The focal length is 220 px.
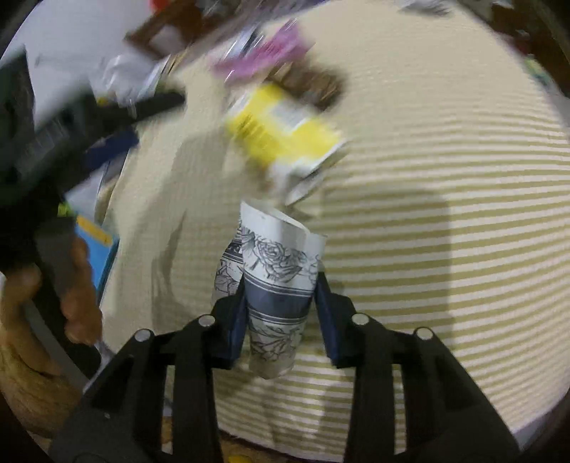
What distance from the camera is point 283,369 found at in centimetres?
10.8

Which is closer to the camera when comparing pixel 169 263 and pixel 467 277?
pixel 467 277

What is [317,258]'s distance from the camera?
10.2 cm

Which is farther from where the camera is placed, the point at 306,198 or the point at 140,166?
the point at 140,166

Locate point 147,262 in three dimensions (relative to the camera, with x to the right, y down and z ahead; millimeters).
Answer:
(-176, 51, 242)

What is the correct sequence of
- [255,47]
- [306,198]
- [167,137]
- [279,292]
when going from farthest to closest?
[167,137], [255,47], [306,198], [279,292]

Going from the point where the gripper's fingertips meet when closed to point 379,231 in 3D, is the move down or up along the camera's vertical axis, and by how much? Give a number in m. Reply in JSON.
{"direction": "up", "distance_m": 0.031}

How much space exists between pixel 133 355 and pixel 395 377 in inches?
6.07

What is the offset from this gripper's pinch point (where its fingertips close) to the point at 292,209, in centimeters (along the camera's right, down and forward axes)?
(0.6, -4.7, 4.6)

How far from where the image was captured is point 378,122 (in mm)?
162

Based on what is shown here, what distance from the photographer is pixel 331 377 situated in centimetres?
12.8

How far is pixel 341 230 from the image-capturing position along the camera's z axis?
6.08 inches

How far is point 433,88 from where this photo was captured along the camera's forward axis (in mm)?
144

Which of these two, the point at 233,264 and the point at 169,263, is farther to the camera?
the point at 169,263

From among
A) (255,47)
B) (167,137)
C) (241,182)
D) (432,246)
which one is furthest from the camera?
(167,137)

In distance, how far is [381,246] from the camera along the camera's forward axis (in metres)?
0.140

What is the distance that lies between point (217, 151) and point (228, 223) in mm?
93

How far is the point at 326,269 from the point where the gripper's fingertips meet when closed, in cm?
3.7

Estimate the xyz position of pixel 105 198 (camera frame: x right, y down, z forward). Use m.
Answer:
(-0.361, -0.049, 0.334)

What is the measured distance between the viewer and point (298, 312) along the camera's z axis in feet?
0.333

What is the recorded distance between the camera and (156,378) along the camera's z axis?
54 millimetres

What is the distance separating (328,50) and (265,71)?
0.086m

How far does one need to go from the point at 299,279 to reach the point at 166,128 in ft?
1.159

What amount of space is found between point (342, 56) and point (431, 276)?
25.0 centimetres

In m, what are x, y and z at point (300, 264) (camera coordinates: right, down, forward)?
(0.008, 0.018, 0.097)

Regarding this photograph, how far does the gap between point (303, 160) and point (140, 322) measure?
0.278 m

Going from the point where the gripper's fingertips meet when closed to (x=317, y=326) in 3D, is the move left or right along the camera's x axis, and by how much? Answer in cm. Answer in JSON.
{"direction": "right", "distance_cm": 2.3}
